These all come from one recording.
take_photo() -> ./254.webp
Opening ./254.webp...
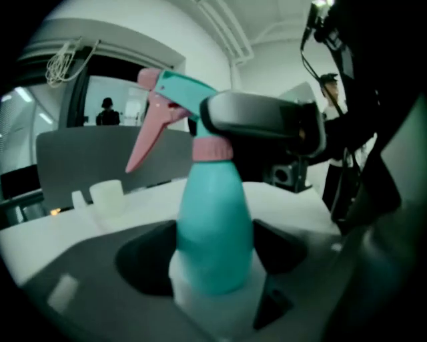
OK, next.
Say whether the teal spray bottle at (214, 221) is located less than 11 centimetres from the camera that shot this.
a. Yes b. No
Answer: a
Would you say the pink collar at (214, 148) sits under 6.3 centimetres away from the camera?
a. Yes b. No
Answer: b
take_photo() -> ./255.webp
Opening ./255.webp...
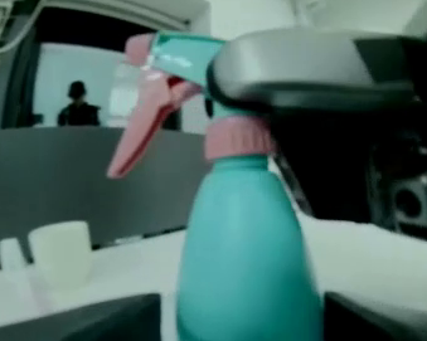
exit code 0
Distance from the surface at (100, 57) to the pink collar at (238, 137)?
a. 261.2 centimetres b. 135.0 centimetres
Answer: b
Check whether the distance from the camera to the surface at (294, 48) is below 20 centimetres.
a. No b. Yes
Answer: b
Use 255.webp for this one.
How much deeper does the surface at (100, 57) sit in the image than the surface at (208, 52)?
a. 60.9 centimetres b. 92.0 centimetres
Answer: b
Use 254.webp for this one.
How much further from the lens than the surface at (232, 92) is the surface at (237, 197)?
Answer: 2.1 centimetres
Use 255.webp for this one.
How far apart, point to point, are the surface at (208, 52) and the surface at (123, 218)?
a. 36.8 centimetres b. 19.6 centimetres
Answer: a
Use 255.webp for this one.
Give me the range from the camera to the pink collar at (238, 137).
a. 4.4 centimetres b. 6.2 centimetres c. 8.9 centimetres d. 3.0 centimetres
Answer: c
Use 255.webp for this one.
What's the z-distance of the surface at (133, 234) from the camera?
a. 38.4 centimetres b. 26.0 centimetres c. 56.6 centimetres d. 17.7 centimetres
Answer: a
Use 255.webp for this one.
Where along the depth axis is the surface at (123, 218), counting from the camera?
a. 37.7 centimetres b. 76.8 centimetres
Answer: a
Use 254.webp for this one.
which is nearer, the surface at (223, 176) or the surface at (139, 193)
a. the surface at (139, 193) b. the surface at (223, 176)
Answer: b
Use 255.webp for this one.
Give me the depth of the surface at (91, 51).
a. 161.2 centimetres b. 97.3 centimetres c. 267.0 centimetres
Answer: b
